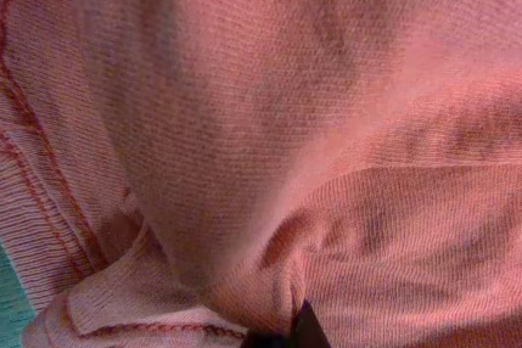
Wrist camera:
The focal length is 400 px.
- Based on the wrist camera, what up or down move of the end effector aligns it with the cloth at 243,138? A rough figure will do.
- According to the wrist camera, the cloth at 243,138 sits relative to the claw's center line at 0.05 meters up.
